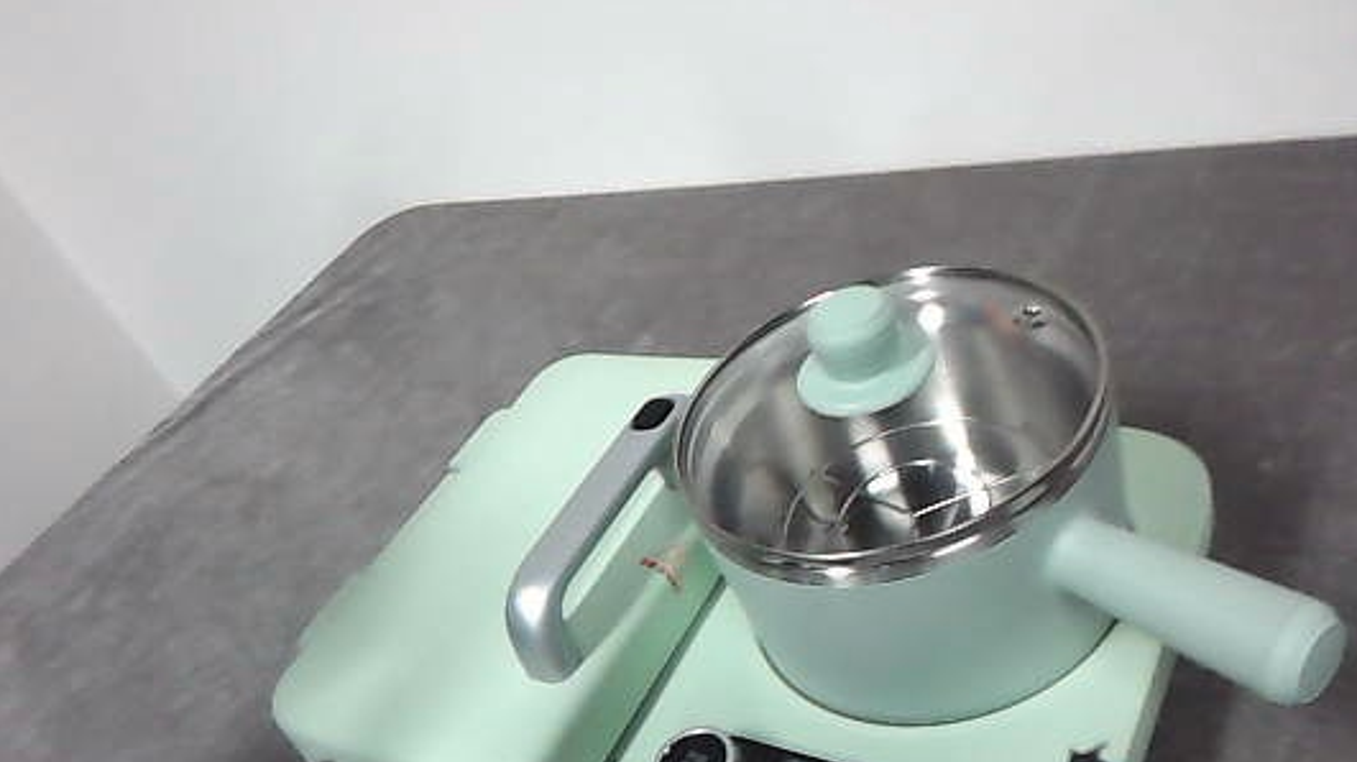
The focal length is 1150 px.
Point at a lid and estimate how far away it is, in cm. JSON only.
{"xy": [880, 433], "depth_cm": 39.6}
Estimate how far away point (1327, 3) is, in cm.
63.5
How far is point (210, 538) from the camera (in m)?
0.797
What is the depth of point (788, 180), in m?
0.882
